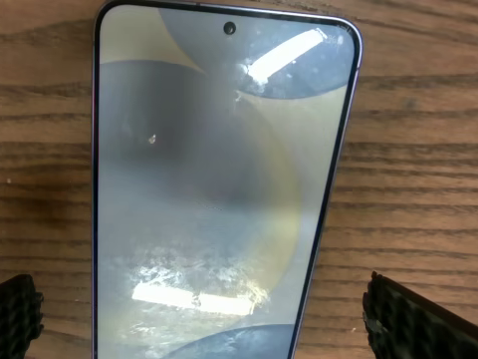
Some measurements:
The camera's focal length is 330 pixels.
To be aimed dead at the phone at 217,189, I should move in my camera view up.
Relative to the camera, the phone at 217,189 sits at a depth of 11 cm.
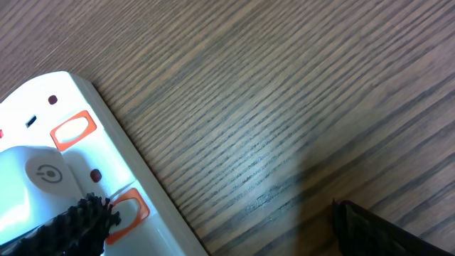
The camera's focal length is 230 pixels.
Relative to the camera, the orange-rimmed switch at 122,209 sits at a depth of 11 cm.
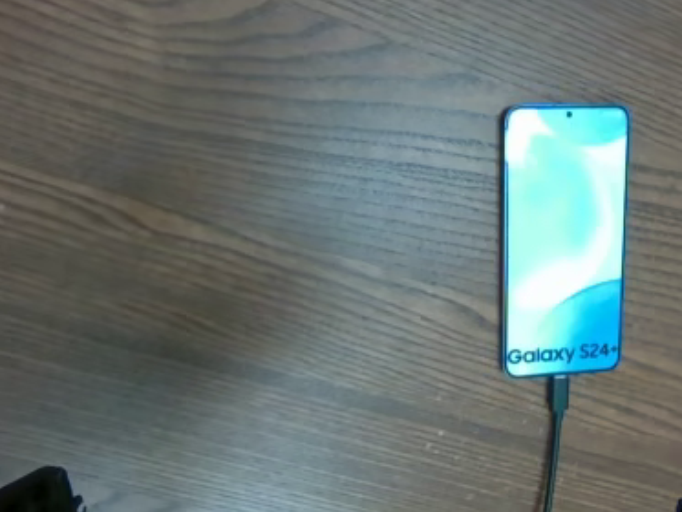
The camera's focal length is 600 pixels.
Relative to the camera, the phone at 565,240 sits at a depth of 34 cm.
